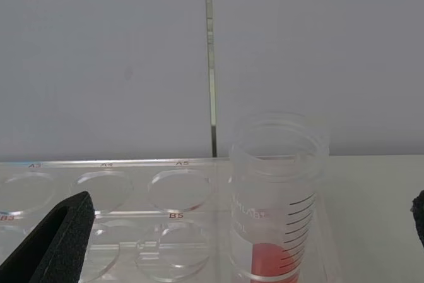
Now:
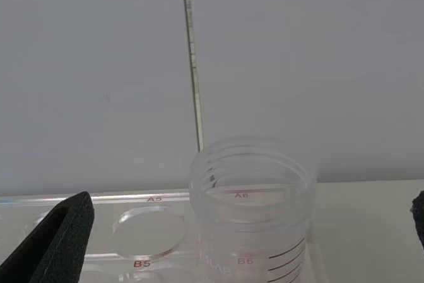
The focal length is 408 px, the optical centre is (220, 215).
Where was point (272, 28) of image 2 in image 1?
[284, 12]
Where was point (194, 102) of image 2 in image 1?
[209, 78]
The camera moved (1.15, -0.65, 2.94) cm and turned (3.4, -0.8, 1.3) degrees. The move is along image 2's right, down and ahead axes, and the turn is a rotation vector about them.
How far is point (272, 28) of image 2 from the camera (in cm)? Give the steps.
Same point in image 1: (284, 12)
Lens distortion: small
Without the rotation = (284, 12) rotated by (-3.4, 0.8, -1.3) degrees = (284, 40)
Disparity in x = 284 - 272 = 12 px
Pixels from centre = 284 - 220 = 64 px
Depth = (focal length · move right - pixels from centre · move ahead) / disparity = (408 · 1.15 - 64 · 2.94) / 12 = (469.2 - 188.16) / 12 = 281.04 / 12 = 23.4 cm
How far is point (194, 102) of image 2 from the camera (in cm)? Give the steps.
Same point in image 1: (209, 78)
Lens distortion: small
Without the rotation = (209, 78) rotated by (-3.4, 0.8, -1.3) degrees = (212, 105)
Disparity in x = 212 - 194 = 18 px
Pixels from centre = 212 - 220 = -8 px
Depth = (focal length · move right - pixels from centre · move ahead) / disparity = (408 · 1.15 - (-8) · 2.94) / 18 = (469.2 - (-23.52)) / 18 = 492.72 / 18 = 27.4 cm
